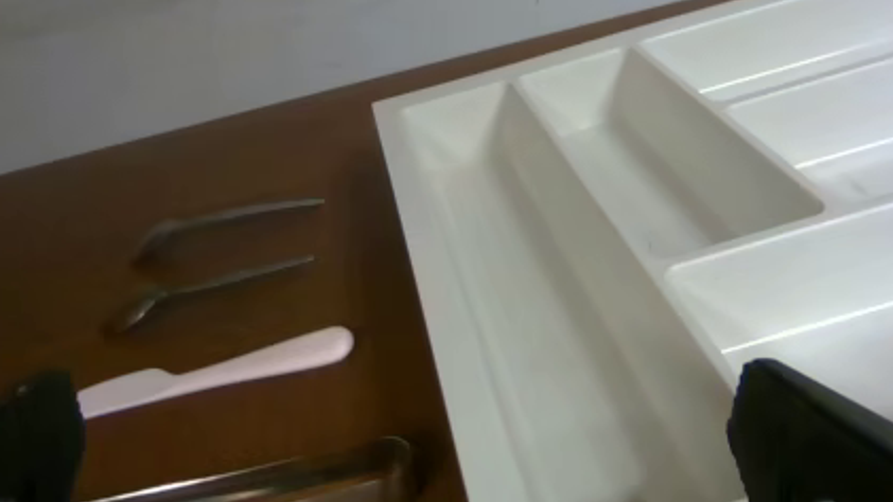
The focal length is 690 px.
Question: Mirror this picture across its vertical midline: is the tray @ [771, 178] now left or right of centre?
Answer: left

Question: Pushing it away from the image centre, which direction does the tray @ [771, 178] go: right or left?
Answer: right

